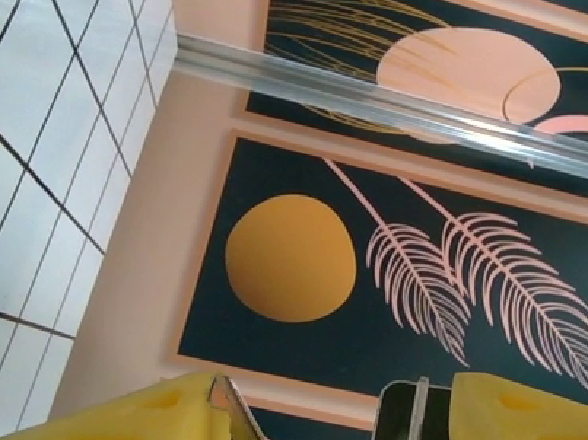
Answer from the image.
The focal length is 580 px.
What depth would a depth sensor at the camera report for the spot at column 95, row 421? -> 8cm
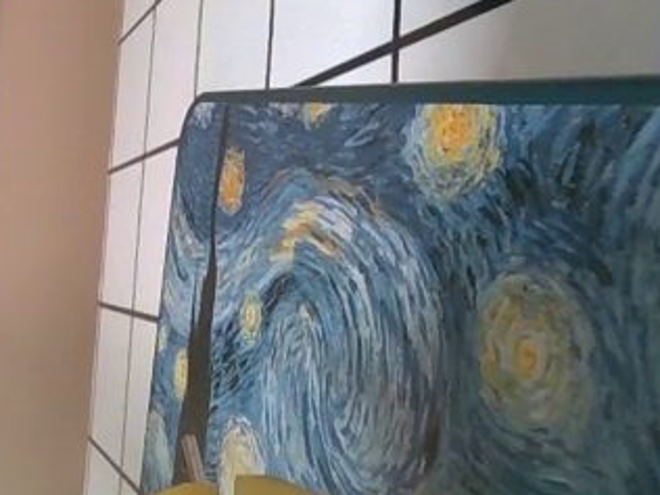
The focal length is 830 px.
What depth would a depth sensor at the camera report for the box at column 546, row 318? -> 8cm
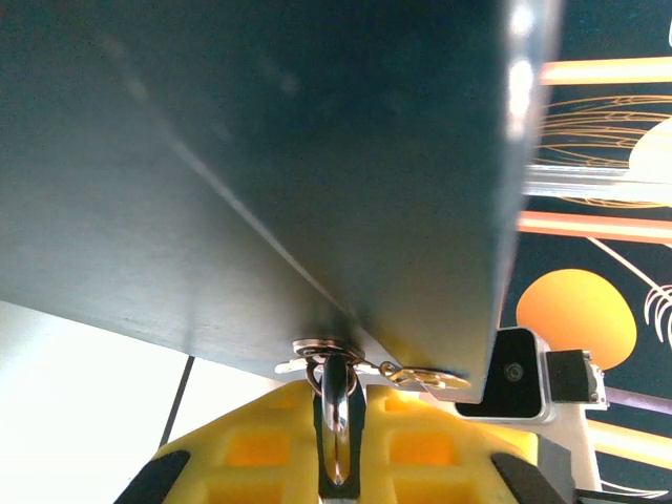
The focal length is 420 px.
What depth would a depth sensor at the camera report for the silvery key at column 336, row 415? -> 7cm
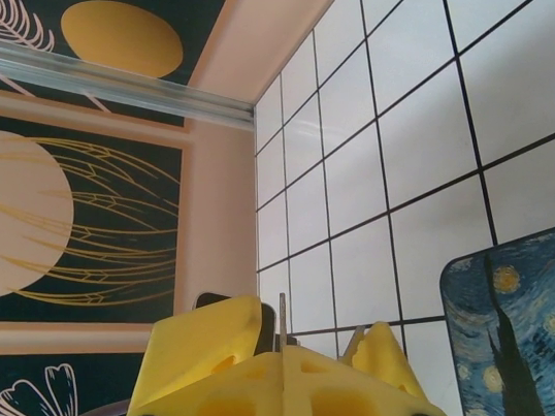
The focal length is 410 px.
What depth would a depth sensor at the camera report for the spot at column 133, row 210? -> 67cm
